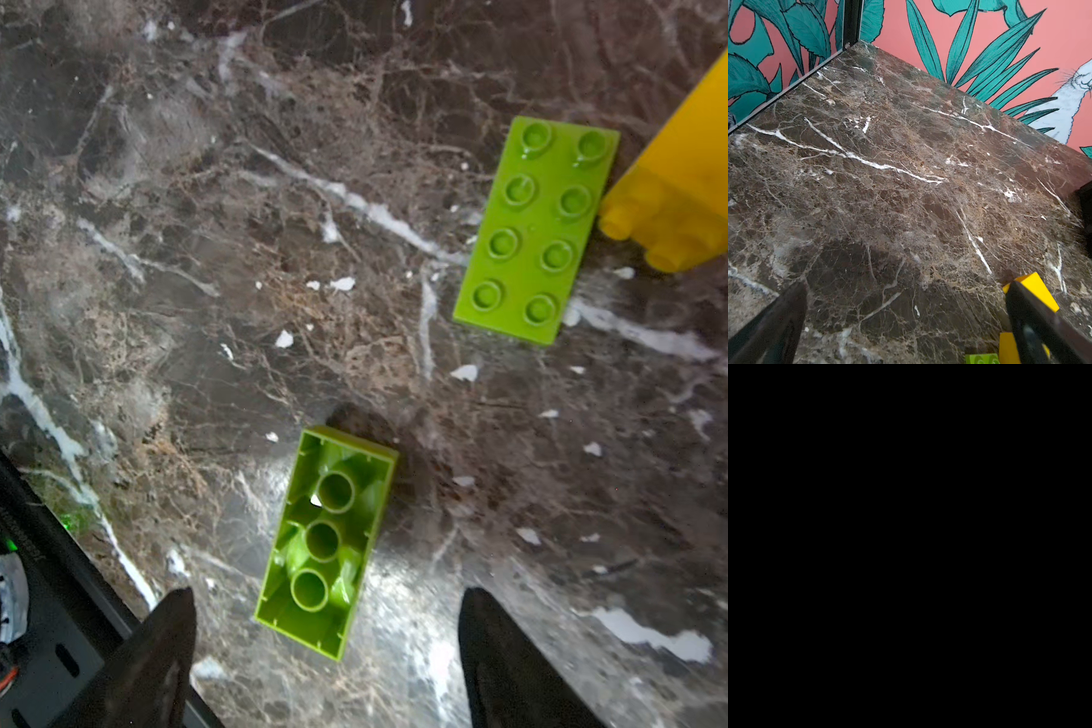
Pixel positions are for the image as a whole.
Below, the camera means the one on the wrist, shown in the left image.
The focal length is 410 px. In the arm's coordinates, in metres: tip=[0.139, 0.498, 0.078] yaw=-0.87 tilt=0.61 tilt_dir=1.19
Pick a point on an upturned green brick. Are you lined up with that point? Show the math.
Upturned green brick: at (325, 542)
Spot straight below the gripper: (358, 549)
Error right in the picture ~ -0.011 m
Error up in the picture ~ 0.001 m
Picture right, in the arm's axes = (cos(yaw), sin(yaw)) = (cos(-0.87), sin(-0.87)) = (0.645, -0.764)
Picture up, in the arm's axes = (-sin(yaw), cos(yaw)) = (0.764, 0.645)
Move = error right * picture right + error up * picture up = -0.011 * (0.645, -0.764) + 0.001 * (0.764, 0.645) = (-0.006, 0.009) m
Target = tip + move = (0.139, 0.498) + (-0.006, 0.009) = (0.133, 0.507) m
Length of the move = sqrt((-0.006)**2 + 0.009**2) = 0.011 m
Lined up (within 0.02 m)? 0.011 < 0.02, so yes
